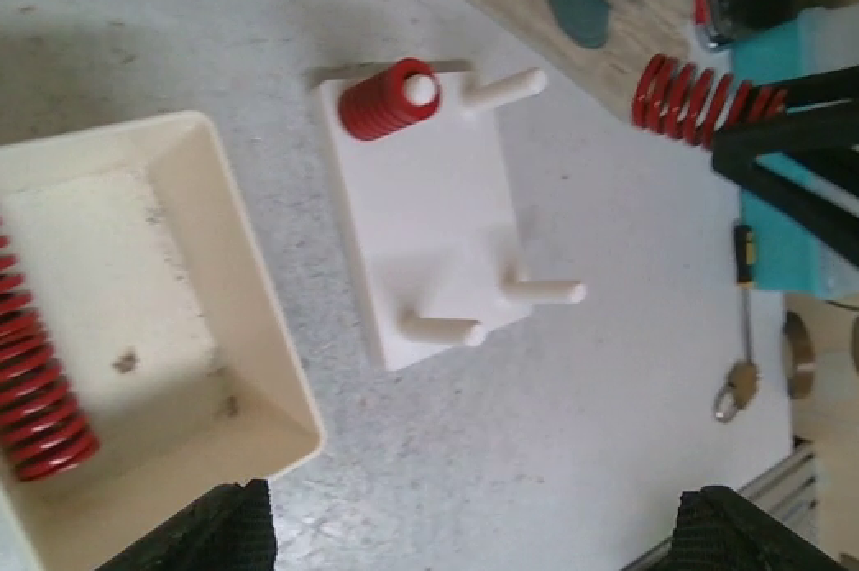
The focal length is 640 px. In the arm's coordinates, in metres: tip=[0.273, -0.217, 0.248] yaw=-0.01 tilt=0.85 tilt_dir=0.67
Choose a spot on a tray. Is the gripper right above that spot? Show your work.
Tray: pixel (263, 374)
Where the gripper would land: (116, 396)
Offset right in the image ≈ 0.051 m
Offset up in the image ≈ 0.010 m
Image right, in the arm's axes = (cos(yaw), sin(yaw)) = (cos(-0.01), sin(-0.01)) = (1.000, -0.010)
Image up, in the arm's axes = (-sin(yaw), cos(yaw)) = (0.010, 1.000)
Move = offset right × image right + offset up × image up = 0.051 × (1.000, -0.010) + 0.010 × (0.010, 1.000) = (0.051, 0.009) m
Target = tip + move = (0.273, -0.217) + (0.051, 0.009) = (0.324, -0.208) m
Distance to move = √(0.051² + 0.009²) = 0.052 m
Lined up (within 0.02 m)? 0.052 ≥ 0.02, so no
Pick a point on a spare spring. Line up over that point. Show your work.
Spare spring: pixel (9, 340)
Where the gripper would land: (116, 396)
Offset right in the image ≈ -0.042 m
Offset up in the image ≈ 0.027 m
Image right, in the arm's axes = (cos(yaw), sin(yaw)) = (cos(-0.01), sin(-0.01)) = (1.000, -0.010)
Image up, in the arm's axes = (-sin(yaw), cos(yaw)) = (0.010, 1.000)
Move = offset right × image right + offset up × image up = -0.042 × (1.000, -0.010) + 0.027 × (0.010, 1.000) = (-0.042, 0.027) m
Target = tip + move = (0.273, -0.217) + (-0.042, 0.027) = (0.231, -0.190) m
Distance to move = √((-0.042)² + 0.027²) = 0.050 m
Already lined up (within 0.02 m)? 0.050 ≥ 0.02, so no
